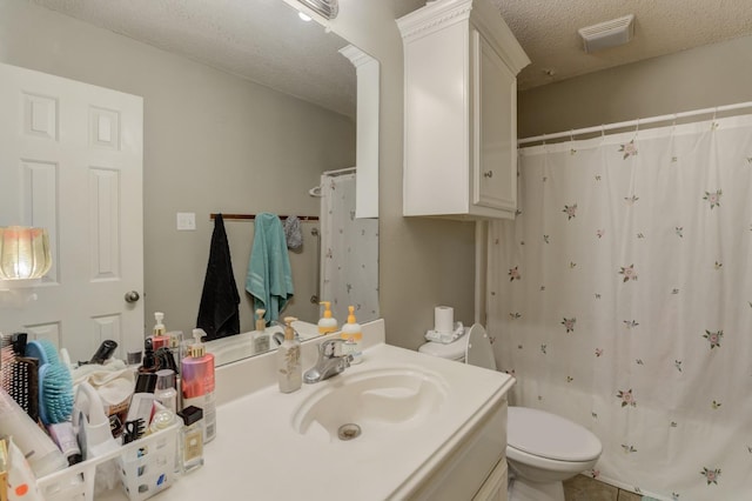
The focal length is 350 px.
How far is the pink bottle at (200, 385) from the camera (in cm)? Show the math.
Endpoints: (201, 329), (204, 443)
Real span ~ 21.5 cm
Span in the image = sqrt((204 - 201)**2 + (443 - 329)**2) = 114 px
Depth = focal length * real span / span in the image = 350 * 21.5 / 114 = 66.0 cm
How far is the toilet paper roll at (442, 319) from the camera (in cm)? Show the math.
Endpoints: (444, 305), (444, 334)
Real span ~ 13.0 cm
Span in the image = 334 - 305 = 29 px
Depth = focal length * real span / span in the image = 350 * 13.0 / 29 = 156.9 cm
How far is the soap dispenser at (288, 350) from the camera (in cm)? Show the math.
Endpoints: (289, 316), (289, 393)
Real span ~ 20.3 cm
Span in the image = 393 - 316 = 77 px
Depth = focal length * real span / span in the image = 350 * 20.3 / 77 = 92.3 cm
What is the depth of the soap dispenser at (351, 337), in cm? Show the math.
Endpoints: (349, 305), (354, 363)
Real span ~ 19.2 cm
Span in the image = sqrt((354 - 349)**2 + (363 - 305)**2) = 58 px
Depth = focal length * real span / span in the image = 350 * 19.2 / 58 = 115.9 cm
